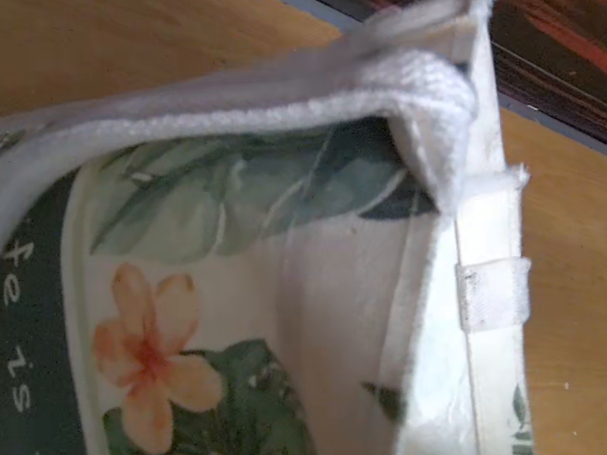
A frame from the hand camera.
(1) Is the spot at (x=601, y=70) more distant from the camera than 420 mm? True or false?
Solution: True.
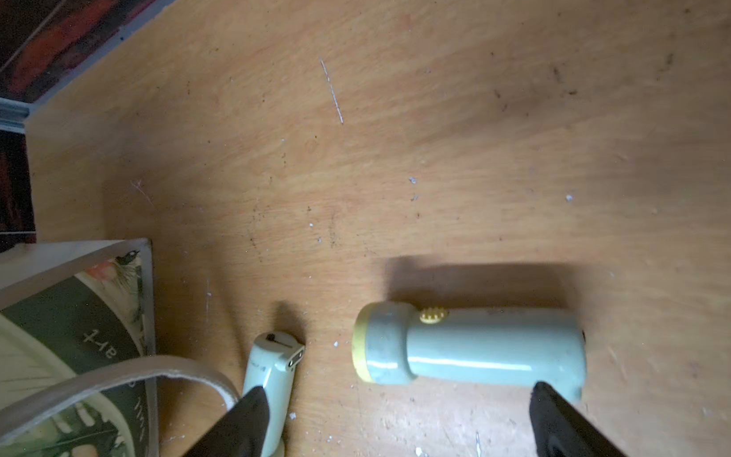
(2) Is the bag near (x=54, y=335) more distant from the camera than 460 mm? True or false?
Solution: False.
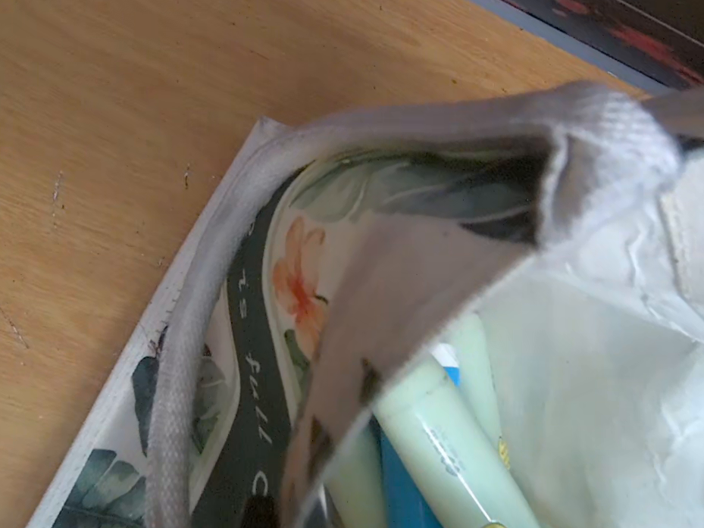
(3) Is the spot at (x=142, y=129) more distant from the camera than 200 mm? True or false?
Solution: True.
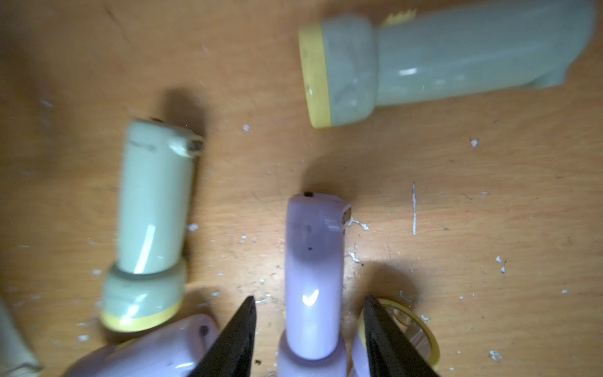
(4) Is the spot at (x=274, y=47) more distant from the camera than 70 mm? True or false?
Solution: True.
